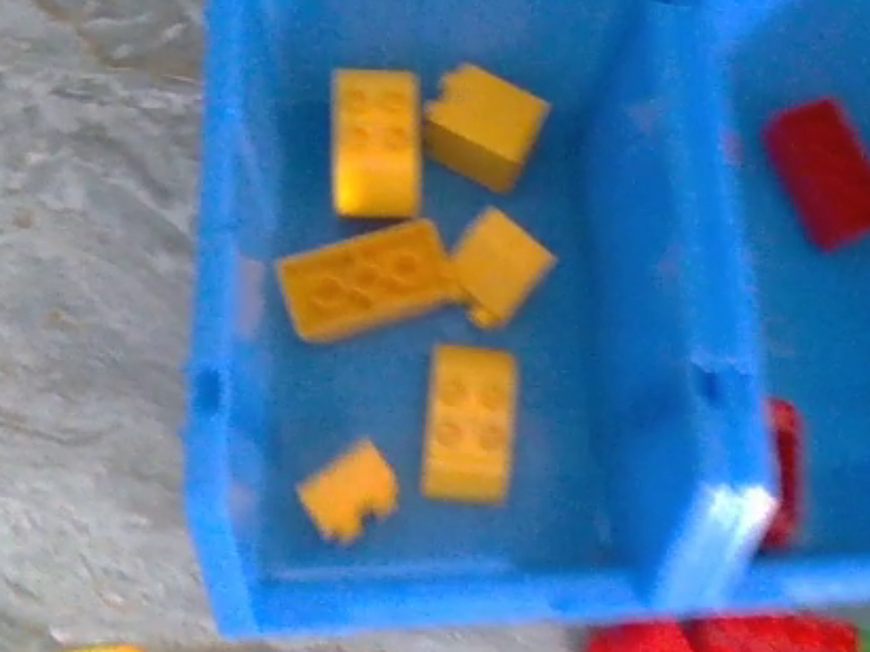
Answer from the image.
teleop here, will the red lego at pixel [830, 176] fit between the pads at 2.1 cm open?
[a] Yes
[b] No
[b] No
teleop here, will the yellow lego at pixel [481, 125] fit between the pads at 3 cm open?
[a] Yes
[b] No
[b] No
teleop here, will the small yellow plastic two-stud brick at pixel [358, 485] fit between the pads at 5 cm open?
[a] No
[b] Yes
[b] Yes
